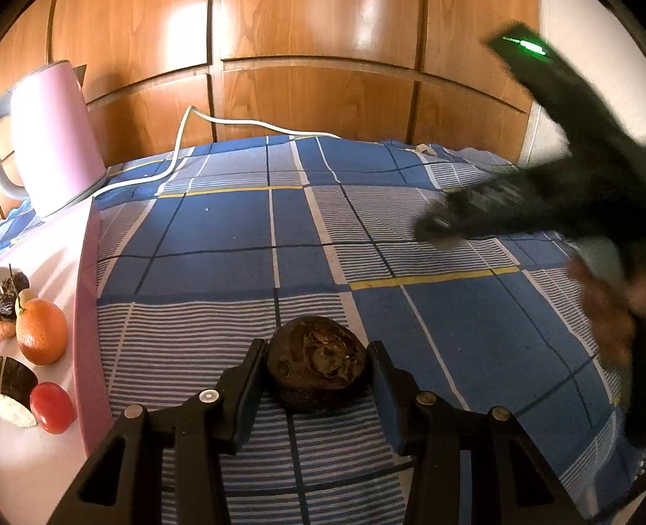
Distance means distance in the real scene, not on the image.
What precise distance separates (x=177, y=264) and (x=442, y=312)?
0.177 metres

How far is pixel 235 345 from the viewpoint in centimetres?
11.9

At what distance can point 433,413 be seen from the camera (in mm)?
63

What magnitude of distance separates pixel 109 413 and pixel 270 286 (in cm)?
11.6

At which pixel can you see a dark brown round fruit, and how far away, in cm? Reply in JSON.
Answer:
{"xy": [317, 363], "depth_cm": 9.3}

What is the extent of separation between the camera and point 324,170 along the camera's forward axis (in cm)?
31.3

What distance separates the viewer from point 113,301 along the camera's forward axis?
0.127 metres

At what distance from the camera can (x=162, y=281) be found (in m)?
0.149

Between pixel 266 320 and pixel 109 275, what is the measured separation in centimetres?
12.8

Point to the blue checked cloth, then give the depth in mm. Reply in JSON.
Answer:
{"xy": [216, 237], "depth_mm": 191}

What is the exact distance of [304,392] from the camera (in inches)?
3.44

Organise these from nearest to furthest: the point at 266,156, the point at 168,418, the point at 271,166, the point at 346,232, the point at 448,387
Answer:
the point at 168,418, the point at 448,387, the point at 346,232, the point at 271,166, the point at 266,156

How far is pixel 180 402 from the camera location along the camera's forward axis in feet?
0.293

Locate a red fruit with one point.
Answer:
(51, 406)

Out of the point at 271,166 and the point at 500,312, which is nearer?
the point at 500,312

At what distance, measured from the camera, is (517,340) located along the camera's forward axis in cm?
12.6

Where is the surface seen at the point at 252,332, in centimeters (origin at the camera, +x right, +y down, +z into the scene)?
(-3.6, 3.5, 12.6)

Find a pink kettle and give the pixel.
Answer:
(50, 139)

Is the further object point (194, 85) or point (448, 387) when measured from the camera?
point (194, 85)

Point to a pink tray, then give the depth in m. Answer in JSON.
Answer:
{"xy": [93, 288], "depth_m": 0.124}

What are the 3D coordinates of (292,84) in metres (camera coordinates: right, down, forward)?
(-0.050, -0.314, 0.380)

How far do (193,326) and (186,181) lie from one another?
0.217 metres
